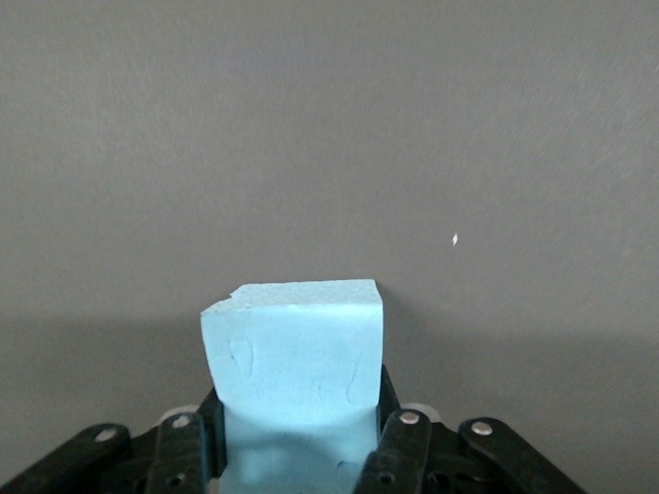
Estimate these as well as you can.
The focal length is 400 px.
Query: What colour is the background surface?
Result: The background surface is grey.
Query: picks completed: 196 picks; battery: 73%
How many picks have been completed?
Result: 196 picks have been completed.
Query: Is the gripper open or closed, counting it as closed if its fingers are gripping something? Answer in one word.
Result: Closed
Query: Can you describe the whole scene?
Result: A black gripper at the bottom of the view is holding a light blue block that looks like foam, with one top corner chipped. Behind it is a plain grey surface with a small white speck on the right and a soft shadow across the lower part.
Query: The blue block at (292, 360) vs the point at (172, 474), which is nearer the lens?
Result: The point at (172, 474)
